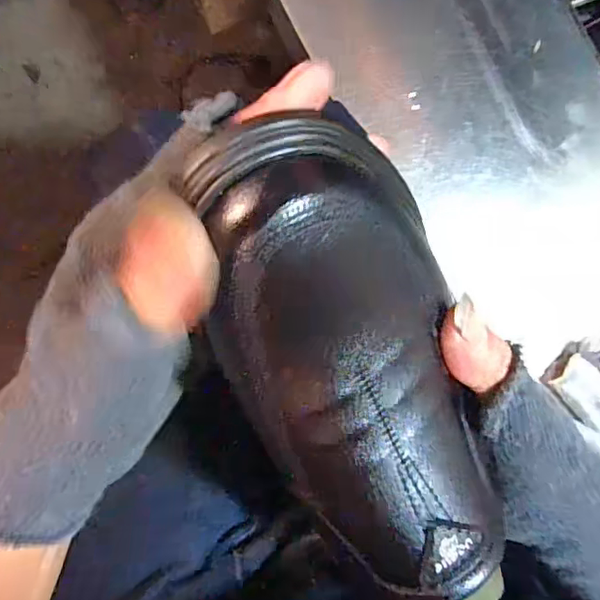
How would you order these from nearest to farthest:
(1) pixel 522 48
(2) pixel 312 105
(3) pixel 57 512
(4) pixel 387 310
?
(2) pixel 312 105
(4) pixel 387 310
(3) pixel 57 512
(1) pixel 522 48

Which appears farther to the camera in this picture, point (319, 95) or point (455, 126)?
point (455, 126)

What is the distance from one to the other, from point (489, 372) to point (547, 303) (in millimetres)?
266

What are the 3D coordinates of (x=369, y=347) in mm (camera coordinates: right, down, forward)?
(24, 15, 190)

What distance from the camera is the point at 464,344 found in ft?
0.667

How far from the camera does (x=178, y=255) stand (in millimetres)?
155

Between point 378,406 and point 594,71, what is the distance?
413 mm

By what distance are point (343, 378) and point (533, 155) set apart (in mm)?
339

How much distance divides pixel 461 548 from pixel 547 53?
406mm

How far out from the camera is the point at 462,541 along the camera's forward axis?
0.202 m

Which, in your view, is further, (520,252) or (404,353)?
(520,252)

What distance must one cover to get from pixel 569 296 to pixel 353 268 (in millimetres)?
320

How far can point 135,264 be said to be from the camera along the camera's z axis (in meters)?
0.156

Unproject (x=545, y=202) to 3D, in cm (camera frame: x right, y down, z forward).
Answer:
(19.9, -8.1, 44.0)

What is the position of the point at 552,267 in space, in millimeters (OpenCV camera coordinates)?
(203, -29, 442)

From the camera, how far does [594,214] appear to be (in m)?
0.441

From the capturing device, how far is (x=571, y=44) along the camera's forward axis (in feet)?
1.469

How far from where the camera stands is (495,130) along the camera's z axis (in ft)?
1.442

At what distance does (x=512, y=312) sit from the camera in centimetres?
45.2

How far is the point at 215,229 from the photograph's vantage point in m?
0.154

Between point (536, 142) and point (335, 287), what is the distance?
0.337 metres

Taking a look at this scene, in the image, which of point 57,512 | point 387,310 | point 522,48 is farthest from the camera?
point 522,48
